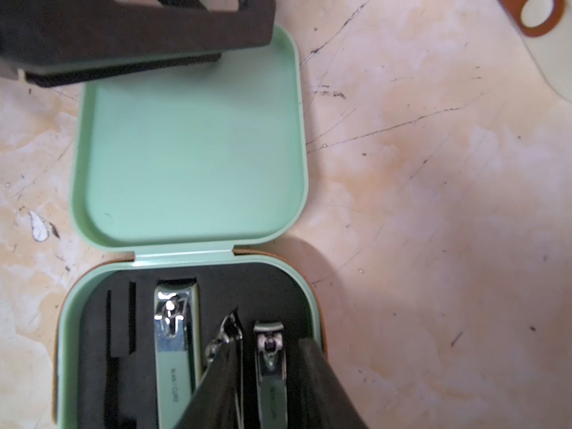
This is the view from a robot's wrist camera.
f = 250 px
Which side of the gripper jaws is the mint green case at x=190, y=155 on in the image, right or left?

Left

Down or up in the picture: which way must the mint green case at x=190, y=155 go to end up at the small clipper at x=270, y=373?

Down

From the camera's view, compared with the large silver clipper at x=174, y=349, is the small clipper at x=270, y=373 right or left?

Right

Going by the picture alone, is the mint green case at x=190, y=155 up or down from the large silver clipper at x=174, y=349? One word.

Up

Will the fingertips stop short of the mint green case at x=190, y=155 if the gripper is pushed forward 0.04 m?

Yes

